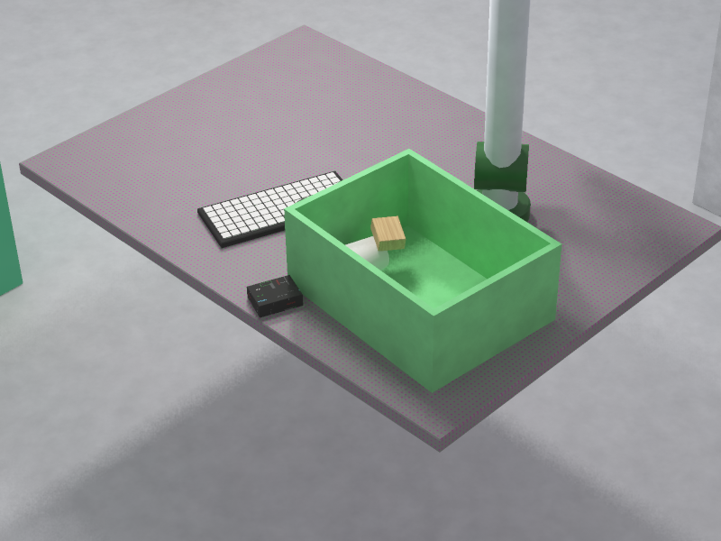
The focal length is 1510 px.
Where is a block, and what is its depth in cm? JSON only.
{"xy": [387, 233], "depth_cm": 277.1}
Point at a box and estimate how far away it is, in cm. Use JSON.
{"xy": [274, 296], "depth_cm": 275.1}
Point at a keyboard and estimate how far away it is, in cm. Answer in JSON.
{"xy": [260, 210], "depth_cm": 298.1}
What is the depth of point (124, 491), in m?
3.390
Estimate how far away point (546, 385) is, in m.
3.653
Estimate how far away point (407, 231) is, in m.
2.945
